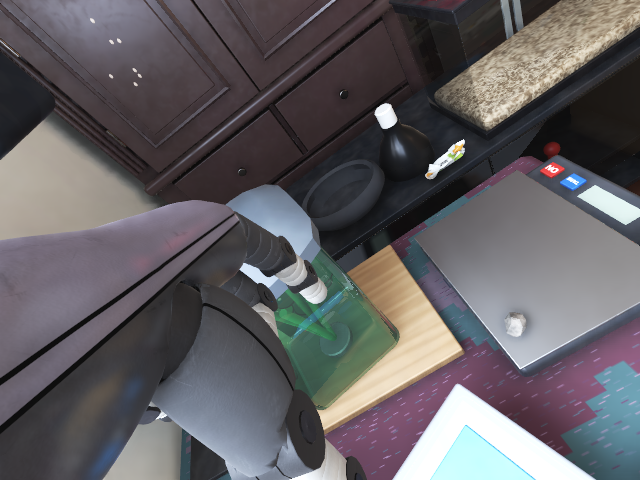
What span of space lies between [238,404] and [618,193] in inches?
23.30

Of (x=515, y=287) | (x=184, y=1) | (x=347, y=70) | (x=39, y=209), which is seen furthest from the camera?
(x=347, y=70)

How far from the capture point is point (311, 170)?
3.758 ft

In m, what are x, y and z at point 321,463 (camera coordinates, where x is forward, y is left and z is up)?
(0.091, 0.000, -0.060)

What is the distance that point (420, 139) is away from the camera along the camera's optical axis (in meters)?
0.83

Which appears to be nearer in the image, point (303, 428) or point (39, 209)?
point (303, 428)

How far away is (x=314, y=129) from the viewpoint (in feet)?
3.59

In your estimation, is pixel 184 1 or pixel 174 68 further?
pixel 174 68

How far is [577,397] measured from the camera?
38.7cm

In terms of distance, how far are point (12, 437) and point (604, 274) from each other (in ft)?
1.72

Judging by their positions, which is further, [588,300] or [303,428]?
[588,300]

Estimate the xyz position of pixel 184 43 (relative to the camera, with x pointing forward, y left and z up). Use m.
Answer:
(0.855, 0.343, 0.497)

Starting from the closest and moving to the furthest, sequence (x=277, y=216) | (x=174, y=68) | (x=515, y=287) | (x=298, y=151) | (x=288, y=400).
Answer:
(x=288, y=400) → (x=277, y=216) → (x=515, y=287) → (x=174, y=68) → (x=298, y=151)

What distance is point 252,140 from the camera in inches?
41.77

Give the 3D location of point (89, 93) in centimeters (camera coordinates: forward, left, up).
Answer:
(86.5, 59.0, 37.5)

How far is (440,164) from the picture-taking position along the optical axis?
0.81m

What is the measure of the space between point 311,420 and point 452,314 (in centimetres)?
47.7

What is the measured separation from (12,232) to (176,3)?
2.039 ft

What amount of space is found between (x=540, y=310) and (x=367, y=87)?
2.832 feet

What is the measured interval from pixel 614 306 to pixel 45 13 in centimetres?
116.5

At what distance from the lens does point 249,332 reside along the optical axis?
0.08 m

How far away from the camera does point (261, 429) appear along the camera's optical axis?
0.259 feet

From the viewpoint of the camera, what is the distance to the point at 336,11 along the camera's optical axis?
35.55 inches
